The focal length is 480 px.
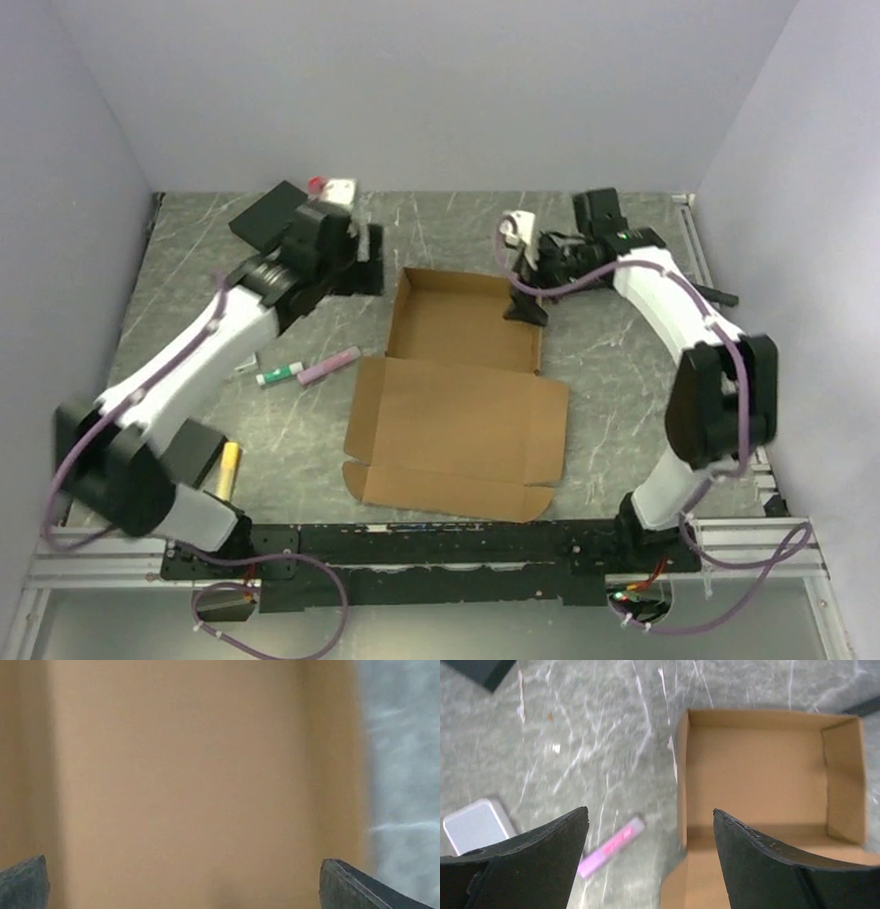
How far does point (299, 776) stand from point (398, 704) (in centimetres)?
8.4

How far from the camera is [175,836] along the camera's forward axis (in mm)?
293

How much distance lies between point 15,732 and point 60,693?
0.04 meters

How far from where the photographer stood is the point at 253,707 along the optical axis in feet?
1.01

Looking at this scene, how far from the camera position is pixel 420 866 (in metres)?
0.31

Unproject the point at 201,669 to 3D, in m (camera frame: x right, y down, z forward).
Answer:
(-0.012, -0.073, 0.307)

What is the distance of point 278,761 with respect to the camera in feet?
1.01

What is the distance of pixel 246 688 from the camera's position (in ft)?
1.02

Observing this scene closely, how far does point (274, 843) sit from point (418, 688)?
0.14 metres

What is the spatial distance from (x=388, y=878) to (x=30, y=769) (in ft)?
0.78

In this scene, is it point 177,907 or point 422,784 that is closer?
point 177,907

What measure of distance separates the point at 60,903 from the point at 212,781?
0.12m

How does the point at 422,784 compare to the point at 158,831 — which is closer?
the point at 158,831

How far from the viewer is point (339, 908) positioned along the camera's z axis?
0.417ft

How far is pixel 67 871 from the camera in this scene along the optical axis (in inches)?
11.13

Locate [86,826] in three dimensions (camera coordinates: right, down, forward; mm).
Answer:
(-82, 26, 287)

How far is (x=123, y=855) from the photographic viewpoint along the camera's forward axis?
288 millimetres

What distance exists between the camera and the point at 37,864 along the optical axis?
138mm

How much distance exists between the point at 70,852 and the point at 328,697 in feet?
0.59

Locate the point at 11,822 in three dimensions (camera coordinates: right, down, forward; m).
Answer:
(-0.114, 0.020, 0.255)

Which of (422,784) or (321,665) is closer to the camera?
(321,665)
